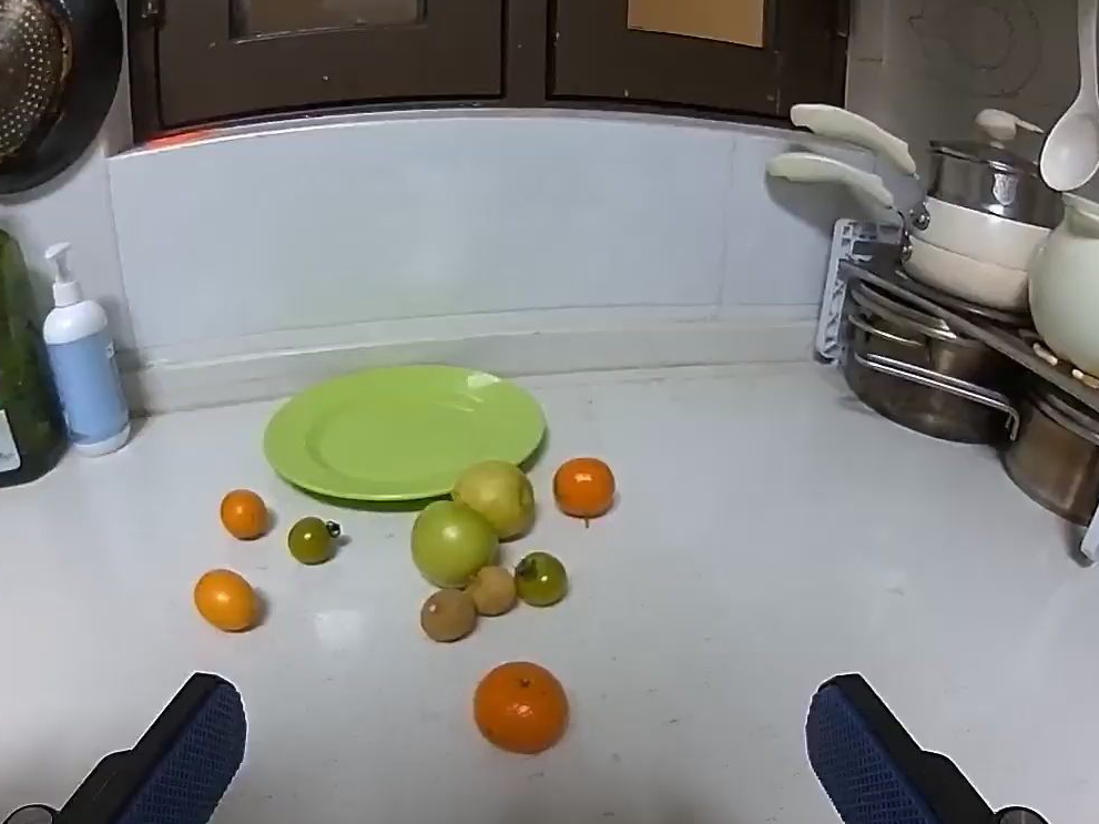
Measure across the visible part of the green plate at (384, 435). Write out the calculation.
Real size: about 21.8 cm
Edges: (264, 446), (543, 421)
Apparent size = sqrt((543 - 264)^2 + (446 - 421)^2) = 280 px
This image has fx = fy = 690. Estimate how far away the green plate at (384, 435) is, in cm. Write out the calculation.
Depth = focal length * real size / apparent size = 690 * 21.8 / 280 = 53.7 cm
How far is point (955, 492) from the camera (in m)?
0.491
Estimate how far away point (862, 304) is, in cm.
59.3
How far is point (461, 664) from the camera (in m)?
0.342
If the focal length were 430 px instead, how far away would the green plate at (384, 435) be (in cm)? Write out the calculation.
Depth = focal length * real size / apparent size = 430 * 21.8 / 280 = 33.5 cm
